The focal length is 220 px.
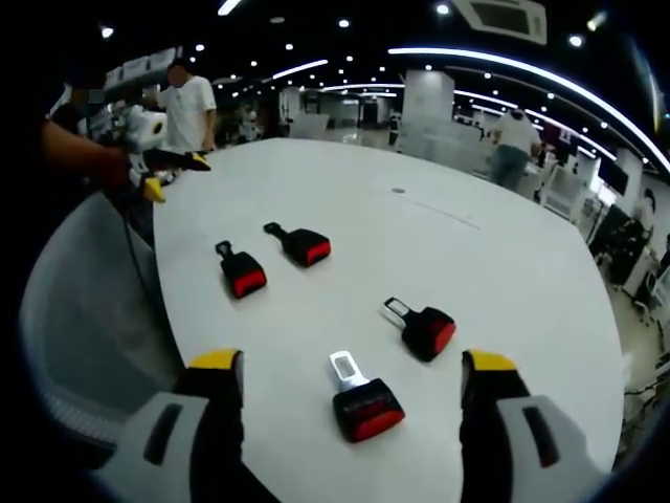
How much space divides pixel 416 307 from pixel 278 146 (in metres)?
1.418

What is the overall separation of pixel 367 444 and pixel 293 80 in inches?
284.21

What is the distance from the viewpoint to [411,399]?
0.559 feet

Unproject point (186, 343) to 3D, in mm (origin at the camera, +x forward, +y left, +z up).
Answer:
(200, 186, -102)

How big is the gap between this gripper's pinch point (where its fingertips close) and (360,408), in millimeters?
58

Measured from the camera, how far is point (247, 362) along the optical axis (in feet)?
0.643

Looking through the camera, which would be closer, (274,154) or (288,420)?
(288,420)

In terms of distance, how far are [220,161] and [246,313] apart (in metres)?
1.115

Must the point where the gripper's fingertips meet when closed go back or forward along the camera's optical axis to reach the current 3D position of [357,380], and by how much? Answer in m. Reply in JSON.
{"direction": "forward", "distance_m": 0.057}

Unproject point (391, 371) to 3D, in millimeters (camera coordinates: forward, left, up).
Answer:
(197, -48, -115)

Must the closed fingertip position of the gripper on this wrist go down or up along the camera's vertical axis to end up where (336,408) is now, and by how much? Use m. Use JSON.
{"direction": "down", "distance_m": 0.062}

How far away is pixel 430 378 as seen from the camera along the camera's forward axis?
0.615ft

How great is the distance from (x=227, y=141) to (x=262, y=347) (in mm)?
5997

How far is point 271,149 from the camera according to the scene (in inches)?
48.13

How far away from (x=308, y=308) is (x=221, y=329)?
111 millimetres

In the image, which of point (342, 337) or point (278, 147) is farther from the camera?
point (278, 147)

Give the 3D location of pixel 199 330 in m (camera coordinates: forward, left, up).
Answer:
(0.218, 0.175, -0.090)

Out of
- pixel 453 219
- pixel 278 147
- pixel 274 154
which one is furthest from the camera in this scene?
pixel 278 147

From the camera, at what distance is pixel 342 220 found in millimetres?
441

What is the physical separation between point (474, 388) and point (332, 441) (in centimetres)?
13.8

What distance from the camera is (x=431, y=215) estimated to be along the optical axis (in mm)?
489

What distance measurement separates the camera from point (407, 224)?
442 millimetres

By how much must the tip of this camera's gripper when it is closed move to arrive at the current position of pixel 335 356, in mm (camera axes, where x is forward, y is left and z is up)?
(75, 11, -36)

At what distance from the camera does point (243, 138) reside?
4655 mm

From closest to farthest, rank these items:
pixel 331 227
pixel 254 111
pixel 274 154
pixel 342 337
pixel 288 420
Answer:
pixel 288 420
pixel 342 337
pixel 331 227
pixel 274 154
pixel 254 111

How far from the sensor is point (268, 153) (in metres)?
1.091

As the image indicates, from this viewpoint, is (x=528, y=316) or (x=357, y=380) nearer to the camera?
(x=357, y=380)
